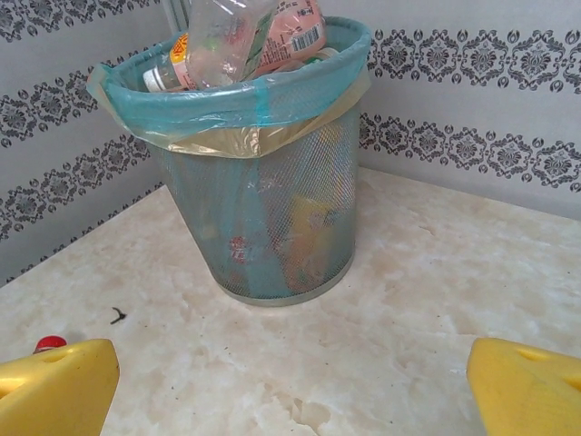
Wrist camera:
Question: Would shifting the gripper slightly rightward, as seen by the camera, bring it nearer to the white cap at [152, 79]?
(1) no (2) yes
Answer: (1)

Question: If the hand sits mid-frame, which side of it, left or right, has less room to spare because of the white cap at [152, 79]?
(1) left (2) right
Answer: (1)

